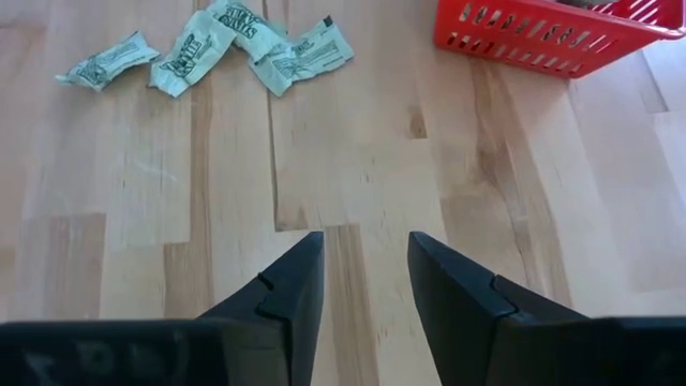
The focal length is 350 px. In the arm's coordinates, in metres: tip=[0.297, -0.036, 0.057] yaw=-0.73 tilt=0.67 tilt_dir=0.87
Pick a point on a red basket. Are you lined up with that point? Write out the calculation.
Red basket: pixel (558, 39)
Spot straight below the gripper: (365, 269)
Gap right in the picture ≈ 0.096 m
Gap up in the picture ≈ 0.107 m
Picture right, in the arm's axes = (cos(yaw), sin(yaw)) = (cos(-0.73), sin(-0.73)) = (0.745, -0.667)
Picture up, in the arm's axes = (-sin(yaw), cos(yaw)) = (0.667, 0.745)
Move = gap right × picture right + gap up × picture up = 0.096 × (0.745, -0.667) + 0.107 × (0.667, 0.745) = (0.143, 0.016) m
New position = tip + move = (0.297, -0.036) + (0.143, 0.016) = (0.440, -0.020) m
Distance to move = √(0.143² + 0.016²) = 0.144 m
Lined up (within 0.02 m)? 0.144 ≥ 0.02, so no
